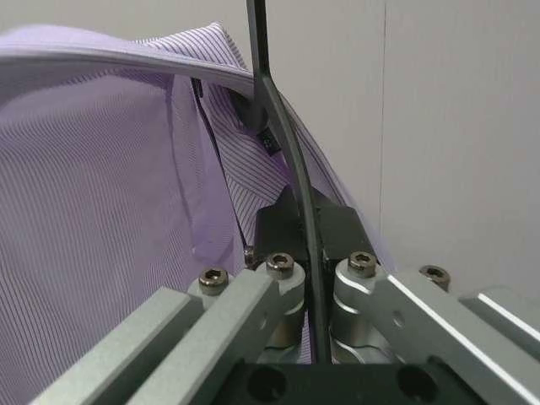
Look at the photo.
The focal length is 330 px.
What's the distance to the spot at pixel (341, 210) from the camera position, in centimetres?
15.7 centimetres
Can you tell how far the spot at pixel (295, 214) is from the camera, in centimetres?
15.7 centimetres
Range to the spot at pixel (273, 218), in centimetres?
15.4 centimetres
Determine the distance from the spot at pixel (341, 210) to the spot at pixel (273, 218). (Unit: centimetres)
3.3 centimetres
